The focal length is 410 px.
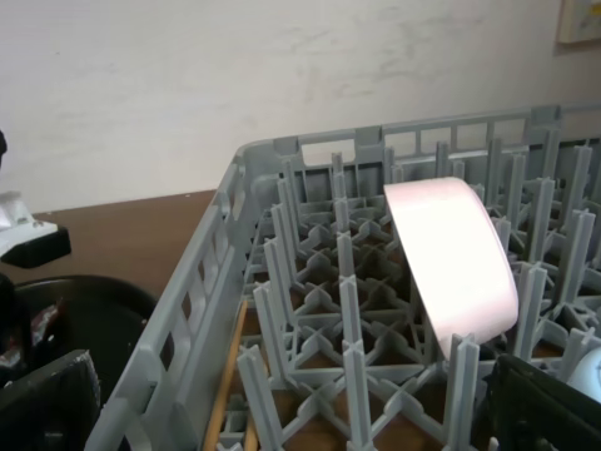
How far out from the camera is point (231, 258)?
355 millimetres

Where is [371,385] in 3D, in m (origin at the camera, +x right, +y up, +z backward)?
(0.047, -0.106, -0.271)

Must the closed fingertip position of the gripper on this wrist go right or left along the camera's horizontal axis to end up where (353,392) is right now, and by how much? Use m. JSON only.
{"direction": "right", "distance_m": 0.031}

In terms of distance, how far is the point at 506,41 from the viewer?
549 millimetres

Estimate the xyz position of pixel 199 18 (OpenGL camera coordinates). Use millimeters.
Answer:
(-134, 276, -534)

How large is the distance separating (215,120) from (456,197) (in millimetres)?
437

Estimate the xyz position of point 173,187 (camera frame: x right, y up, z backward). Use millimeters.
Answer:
(-205, 62, -649)

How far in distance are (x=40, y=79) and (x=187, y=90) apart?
0.692ft

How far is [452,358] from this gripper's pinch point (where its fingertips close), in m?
0.138

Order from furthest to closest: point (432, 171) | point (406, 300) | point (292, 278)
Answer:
point (432, 171) → point (292, 278) → point (406, 300)

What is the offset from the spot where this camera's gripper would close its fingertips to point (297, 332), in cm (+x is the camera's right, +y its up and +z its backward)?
(0.1, -5.0, -22.7)

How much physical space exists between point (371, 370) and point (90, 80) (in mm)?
547

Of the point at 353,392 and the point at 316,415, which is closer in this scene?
the point at 353,392

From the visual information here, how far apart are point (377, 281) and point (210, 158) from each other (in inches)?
14.78

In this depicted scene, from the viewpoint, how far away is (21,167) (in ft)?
2.062

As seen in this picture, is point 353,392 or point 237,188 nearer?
point 353,392

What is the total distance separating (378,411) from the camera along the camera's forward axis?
0.264 m

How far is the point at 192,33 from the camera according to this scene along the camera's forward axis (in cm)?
54.2

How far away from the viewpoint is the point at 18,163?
0.626m

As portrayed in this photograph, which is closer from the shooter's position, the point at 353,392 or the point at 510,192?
the point at 353,392

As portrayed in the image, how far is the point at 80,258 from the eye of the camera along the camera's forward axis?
51.4 centimetres

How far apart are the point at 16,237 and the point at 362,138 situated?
1.192 ft

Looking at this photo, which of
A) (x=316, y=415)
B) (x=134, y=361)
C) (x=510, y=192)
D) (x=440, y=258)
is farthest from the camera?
(x=510, y=192)

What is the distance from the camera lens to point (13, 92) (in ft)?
1.881

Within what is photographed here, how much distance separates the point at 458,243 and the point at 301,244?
0.721 feet

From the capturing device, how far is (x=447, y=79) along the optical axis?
0.574 m

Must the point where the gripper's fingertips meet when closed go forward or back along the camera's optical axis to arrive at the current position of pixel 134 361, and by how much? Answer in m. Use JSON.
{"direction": "forward", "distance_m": 0.106}
